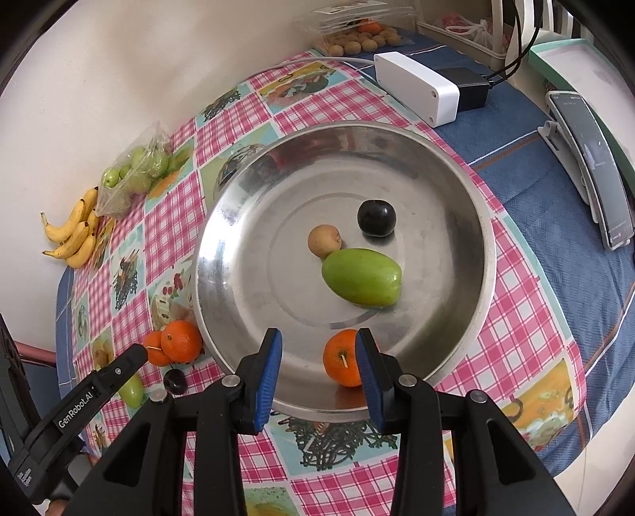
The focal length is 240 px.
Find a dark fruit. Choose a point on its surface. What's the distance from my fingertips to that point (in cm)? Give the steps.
Where the fingertips would meet: at (318, 339), depth ≈ 12.9 cm
Dark fruit: at (376, 214), depth ≈ 15.9 cm
Ahead = object depth - fingertip depth = 15.9 - 12.9 = 3.0 cm
Right of the fingertips ≈ 4.0 cm
Down from the fingertips ≈ -7.6 cm
Distance = √(ahead² + right² + down²) = √(3.0² + 4.0² + (-7.6)²) = 9.1 cm
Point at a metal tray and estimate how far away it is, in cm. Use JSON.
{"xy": [256, 273], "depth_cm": 20.5}
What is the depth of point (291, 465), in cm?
14.9
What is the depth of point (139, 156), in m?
0.33
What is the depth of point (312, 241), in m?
0.18
